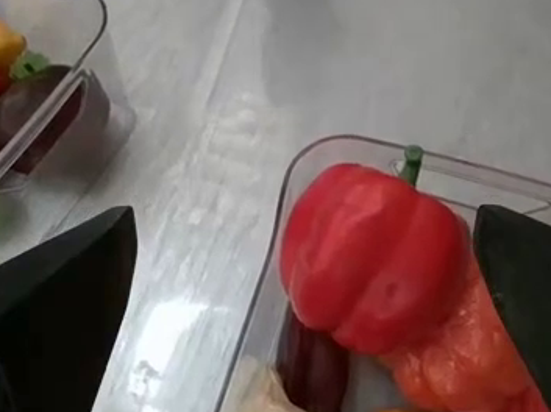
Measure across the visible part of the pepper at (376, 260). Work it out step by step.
Actual span: about 8.1 cm
Opposite edges: (337, 166), (410, 342)
Span in pixels = sqrt((410 - 337)^2 + (342 - 166)^2) = 191 px
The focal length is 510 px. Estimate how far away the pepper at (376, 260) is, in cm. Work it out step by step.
Distance from the camera = focal length * actual span / span in pixels = 510 * 8.1 / 191 = 21.6 cm
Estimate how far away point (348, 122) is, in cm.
37.3
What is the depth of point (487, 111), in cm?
37.2
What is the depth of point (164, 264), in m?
0.332
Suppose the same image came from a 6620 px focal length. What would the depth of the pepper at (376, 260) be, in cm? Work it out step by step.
Distance from the camera = focal length * actual span / span in pixels = 6620 * 8.1 / 191 = 280.7 cm
